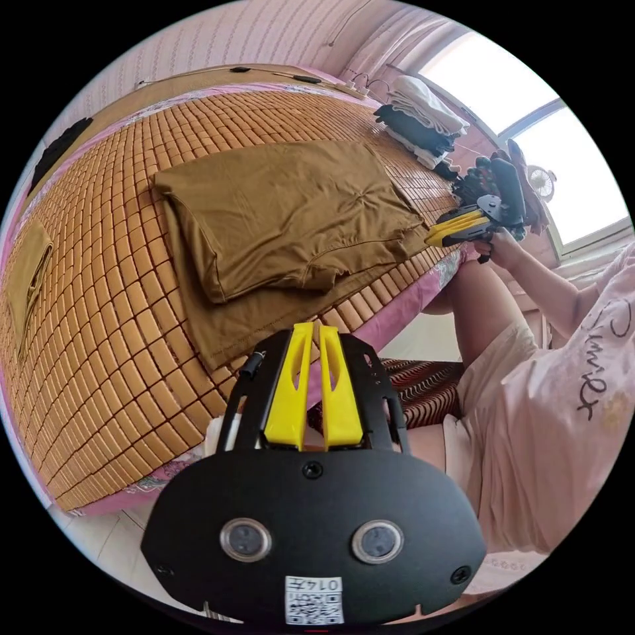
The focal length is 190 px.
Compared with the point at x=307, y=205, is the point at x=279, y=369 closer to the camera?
yep
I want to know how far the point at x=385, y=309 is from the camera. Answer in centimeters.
28.6
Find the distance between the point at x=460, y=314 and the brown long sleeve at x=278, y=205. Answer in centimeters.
53.2
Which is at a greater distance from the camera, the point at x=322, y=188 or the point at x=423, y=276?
point at x=423, y=276
